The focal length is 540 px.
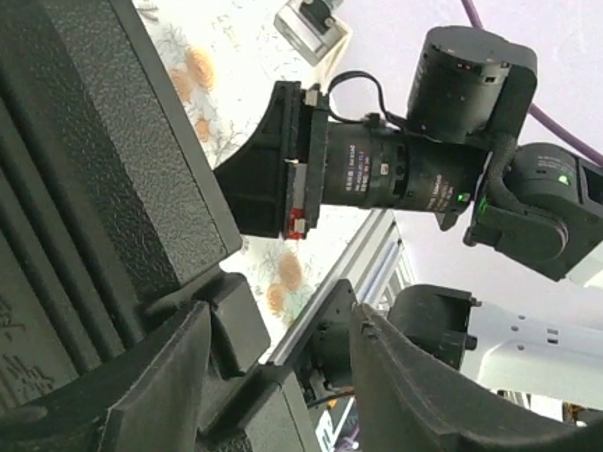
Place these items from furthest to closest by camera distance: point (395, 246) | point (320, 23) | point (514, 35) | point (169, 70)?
point (395, 246) → point (514, 35) → point (169, 70) → point (320, 23)

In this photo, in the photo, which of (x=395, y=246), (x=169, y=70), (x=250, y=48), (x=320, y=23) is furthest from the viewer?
(x=395, y=246)

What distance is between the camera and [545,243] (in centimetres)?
33.7

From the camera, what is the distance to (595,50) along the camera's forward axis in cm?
59.2

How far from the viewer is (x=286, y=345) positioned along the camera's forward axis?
19.51 inches

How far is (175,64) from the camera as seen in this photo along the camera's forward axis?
430 mm

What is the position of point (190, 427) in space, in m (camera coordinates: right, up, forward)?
(-0.025, -0.046, 0.122)

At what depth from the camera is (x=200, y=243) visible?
5.86 inches

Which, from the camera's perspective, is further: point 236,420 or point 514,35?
point 514,35

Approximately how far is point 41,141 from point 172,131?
0.03 m

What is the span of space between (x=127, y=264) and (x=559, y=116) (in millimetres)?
617

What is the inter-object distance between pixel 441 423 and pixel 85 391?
0.05 metres

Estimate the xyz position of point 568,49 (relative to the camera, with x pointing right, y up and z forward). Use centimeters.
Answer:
(29.2, 19.3, 60.1)

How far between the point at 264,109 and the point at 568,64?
345mm

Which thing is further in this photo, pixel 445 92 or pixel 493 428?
pixel 445 92

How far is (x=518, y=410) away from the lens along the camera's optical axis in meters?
0.08

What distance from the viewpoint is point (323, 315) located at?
0.54 metres

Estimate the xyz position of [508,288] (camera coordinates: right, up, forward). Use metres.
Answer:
(0.290, -0.087, 0.762)

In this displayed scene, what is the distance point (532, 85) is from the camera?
315mm

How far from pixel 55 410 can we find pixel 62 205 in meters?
0.07

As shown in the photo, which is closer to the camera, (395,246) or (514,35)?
(514,35)

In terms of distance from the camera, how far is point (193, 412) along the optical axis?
0.13 m
